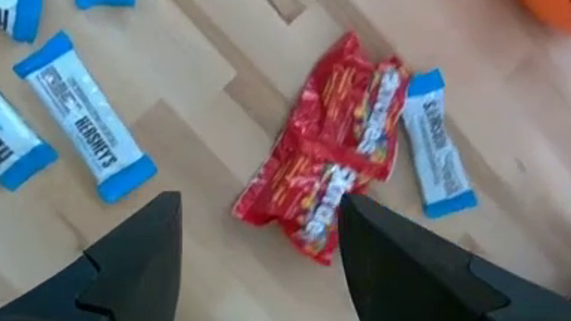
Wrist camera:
If I'm looking through this camera, how far away is the spot at (218, 263)? No need to be exact. Tell me briefly.
295 mm.

Can you tell how far the spot at (81, 163) is from the camera? No need to be exact. Tell me briefly.
That's 266 mm.

For my depth test, please say which of the spot at (178, 314) and the spot at (528, 61) is the farther object. Tell me briefly.
The spot at (528, 61), I'd say.

If I'm looking through this camera, how far away is the spot at (215, 181)? No need to be exact. Tell me briefly.
Approximately 291 mm.

